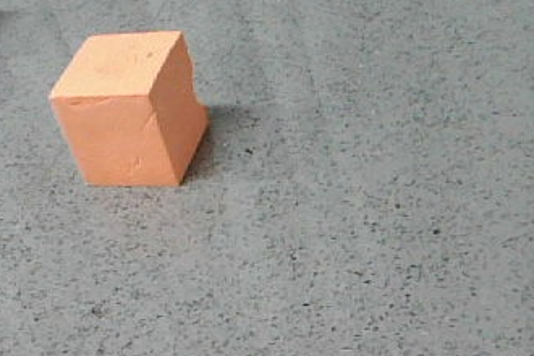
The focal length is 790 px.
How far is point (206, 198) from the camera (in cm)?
43.5
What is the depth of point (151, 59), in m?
0.428
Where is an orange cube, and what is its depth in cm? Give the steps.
Location: (131, 114)
Edge pixels: (124, 35), (133, 185)
Size in pixels = sqrt((133 - 124)^2 + (185 - 35)^2) = 150 px
Actual size: about 8.3 cm
Distance from the camera = focal length * actual size / size in pixels = 790 * 8.3 / 150 = 43.7 cm
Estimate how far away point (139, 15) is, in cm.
60.1
